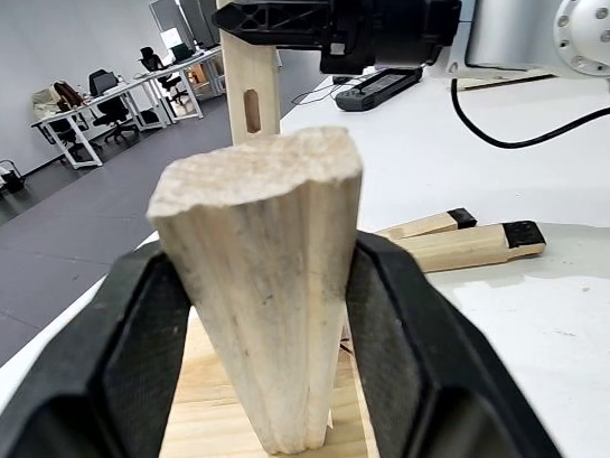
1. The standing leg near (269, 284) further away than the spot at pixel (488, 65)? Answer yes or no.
No.
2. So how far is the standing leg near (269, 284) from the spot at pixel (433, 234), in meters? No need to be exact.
0.28 meters.
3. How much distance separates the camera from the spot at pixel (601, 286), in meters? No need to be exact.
0.26 meters.
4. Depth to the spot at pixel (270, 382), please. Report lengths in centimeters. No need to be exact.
12 centimeters.
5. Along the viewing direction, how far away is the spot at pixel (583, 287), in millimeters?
265 millimeters.
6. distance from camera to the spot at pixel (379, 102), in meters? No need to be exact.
0.81 meters.
